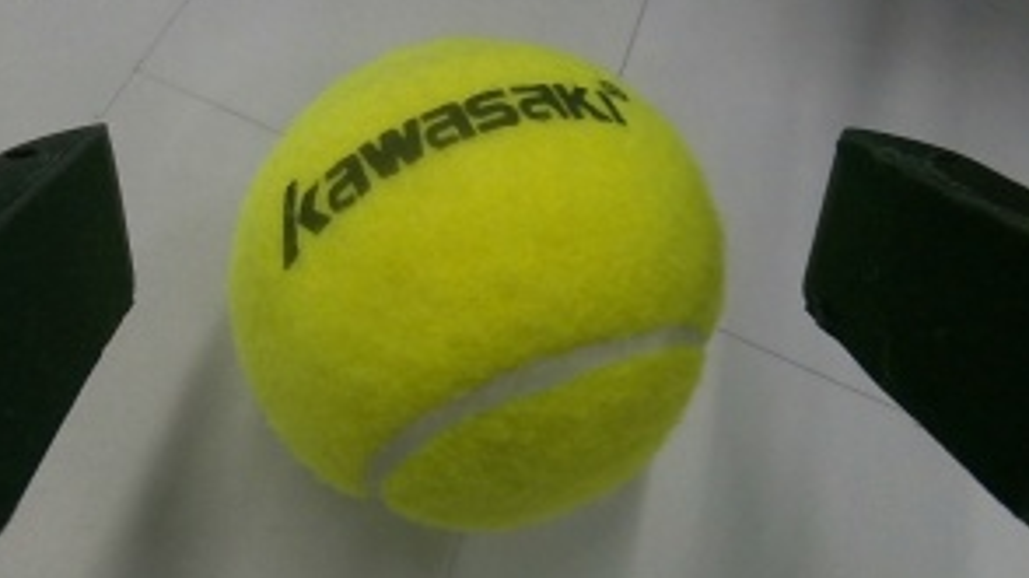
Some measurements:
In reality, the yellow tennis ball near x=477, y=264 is 6 cm wide.
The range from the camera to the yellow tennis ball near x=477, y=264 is 8 cm.
